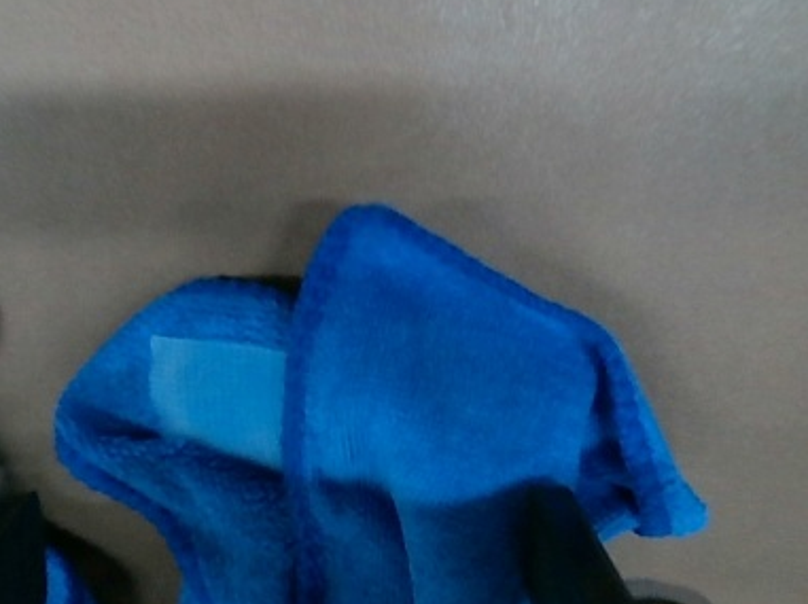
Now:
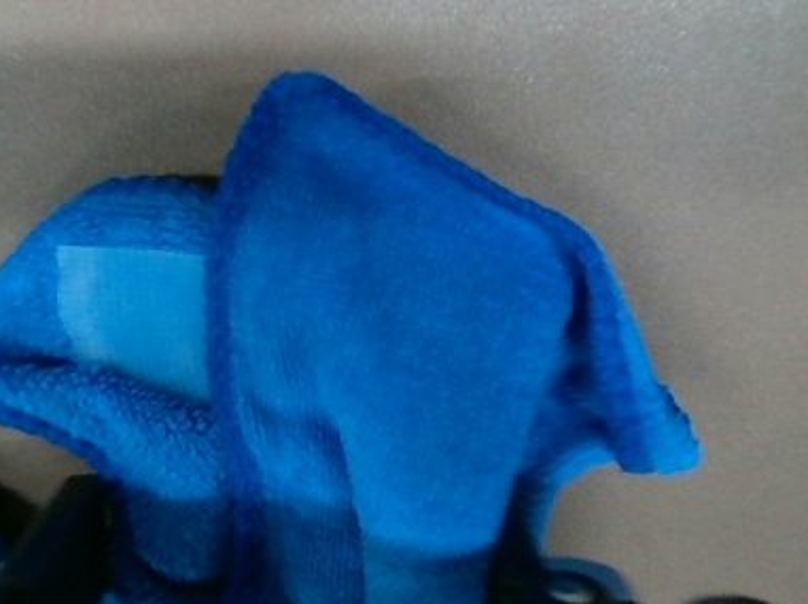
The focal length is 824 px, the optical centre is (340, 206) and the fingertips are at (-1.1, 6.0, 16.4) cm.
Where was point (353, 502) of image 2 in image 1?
[407, 564]
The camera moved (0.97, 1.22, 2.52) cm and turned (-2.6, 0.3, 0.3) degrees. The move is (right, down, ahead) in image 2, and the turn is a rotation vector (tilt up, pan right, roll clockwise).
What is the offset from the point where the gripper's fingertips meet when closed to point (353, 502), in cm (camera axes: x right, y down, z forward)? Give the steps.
Match in image 1: (407, 564)
Lens distortion: small
Without the rotation = (407, 564) rotated by (2.6, -0.3, -0.3) degrees = (403, 520)
Shift in x = 403 − 353 = 50 px
Pixels from centre = 403 − 340 = 63 px
Depth = (focal length × move right − pixels from centre × move ahead) ÷ shift = (824 × 0.97 − 63 × 2.52) ÷ 50 = (799.28 − 158.76) ÷ 50 = 640.52 ÷ 50 = 12.8 cm
Right of the camera = (x − centre x) × depth ÷ focal length = (353 − 340) × 12.8 ÷ 824 = 0.2 cm
Down from the camera = (y − centre y) × depth ÷ focal length = (502 − 206) × 12.8 ÷ 824 = 4.6 cm
Offset = (right, down, depth) − fingertips = (0.2, 4.6, 12.8) − (-1.1, 6.0, 16.4) = (1.3, -1.4, -3.6) cm
If I closed now, would that point be between the fingertips? maybe
